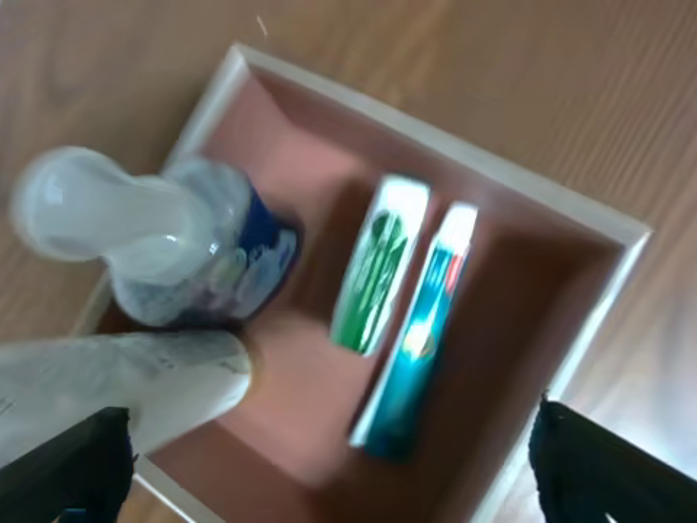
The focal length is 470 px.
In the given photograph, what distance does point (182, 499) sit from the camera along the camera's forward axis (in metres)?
0.20

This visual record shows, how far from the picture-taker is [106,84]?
1.120 feet

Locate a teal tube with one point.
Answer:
(417, 356)

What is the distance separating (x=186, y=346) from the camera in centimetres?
21.5

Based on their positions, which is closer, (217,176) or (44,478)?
(44,478)

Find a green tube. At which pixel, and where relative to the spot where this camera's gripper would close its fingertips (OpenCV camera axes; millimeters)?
(379, 262), offset (21, -34, 133)

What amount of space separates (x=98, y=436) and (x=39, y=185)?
0.304ft

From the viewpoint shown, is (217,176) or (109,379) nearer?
(109,379)

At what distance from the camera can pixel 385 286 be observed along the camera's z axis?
22.8 centimetres

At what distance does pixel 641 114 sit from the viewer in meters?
0.28

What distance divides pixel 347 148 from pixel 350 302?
0.10 metres

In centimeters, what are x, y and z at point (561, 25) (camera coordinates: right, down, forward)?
(12.7, -14.2, 28.9)

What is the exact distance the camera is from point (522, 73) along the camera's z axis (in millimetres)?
290

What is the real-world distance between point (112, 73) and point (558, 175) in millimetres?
317

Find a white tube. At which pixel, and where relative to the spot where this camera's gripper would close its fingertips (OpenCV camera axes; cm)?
[71,391], offset (-8.5, 0.9, 5.6)

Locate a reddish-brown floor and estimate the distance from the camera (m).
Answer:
(491,320), 0.272 m

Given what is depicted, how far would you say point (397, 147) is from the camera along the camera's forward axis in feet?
0.75

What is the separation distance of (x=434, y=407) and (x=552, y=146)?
0.544ft

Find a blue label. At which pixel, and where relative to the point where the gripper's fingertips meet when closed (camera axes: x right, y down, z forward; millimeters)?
(262, 228), offset (-35, -50, 128)

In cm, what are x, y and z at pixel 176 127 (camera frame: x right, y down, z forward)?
(-12.2, -9.5, 32.6)

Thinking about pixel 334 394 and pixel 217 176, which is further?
pixel 334 394

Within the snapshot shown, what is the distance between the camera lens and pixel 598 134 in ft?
0.91
